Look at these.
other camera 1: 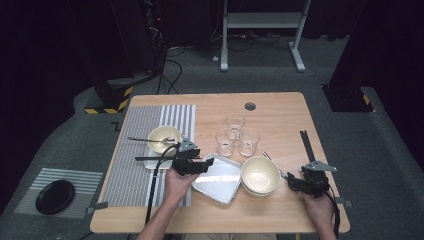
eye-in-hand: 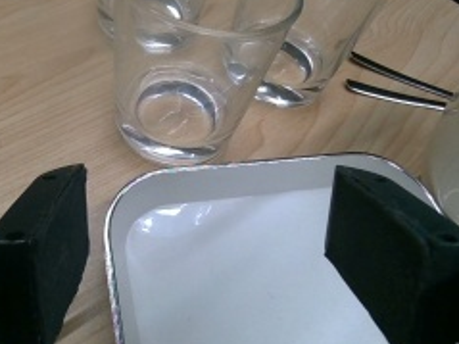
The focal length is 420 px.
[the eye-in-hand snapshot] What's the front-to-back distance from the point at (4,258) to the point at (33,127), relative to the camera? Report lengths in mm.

132 millimetres

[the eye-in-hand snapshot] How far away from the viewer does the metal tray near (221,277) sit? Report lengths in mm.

175 millimetres

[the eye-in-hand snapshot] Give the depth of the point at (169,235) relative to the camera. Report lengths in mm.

178 millimetres

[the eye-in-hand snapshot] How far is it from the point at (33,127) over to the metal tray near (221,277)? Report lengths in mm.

116 millimetres

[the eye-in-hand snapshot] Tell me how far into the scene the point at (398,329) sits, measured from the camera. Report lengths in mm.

81 millimetres

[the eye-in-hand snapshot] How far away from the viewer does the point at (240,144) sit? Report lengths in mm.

227 millimetres

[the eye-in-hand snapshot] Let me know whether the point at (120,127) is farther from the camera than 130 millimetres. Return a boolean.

True

